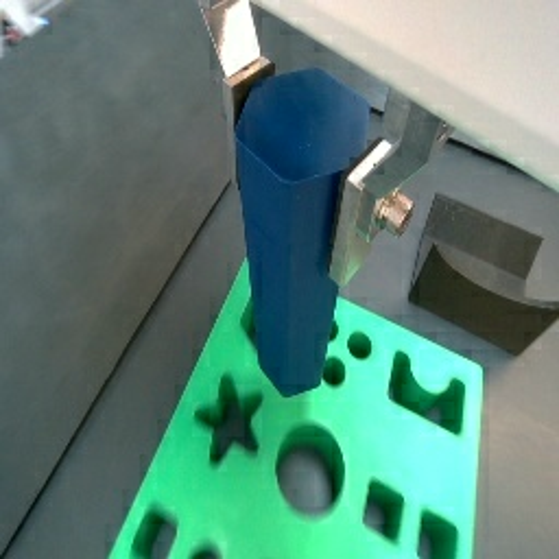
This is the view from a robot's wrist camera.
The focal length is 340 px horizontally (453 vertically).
How far away does the long blue rod at column 291, row 263 sit from the point where this was shot? Tell me briefly.
=> Approximately 138 millimeters.
Would you say the green block at column 241, row 498 is behind the spot at column 472, row 365, depth-wise, from the camera's view? (yes/no)
=> no
Find which of the spot at column 201, row 468 and the spot at column 77, row 88 lies farther from the camera. Answer in a sentence.
=> That would be the spot at column 77, row 88.
If you stretched a string from the spot at column 472, row 365 straight to the long blue rod at column 291, row 263, how long would it be? Tell me briefly.
=> 236 millimeters or so.
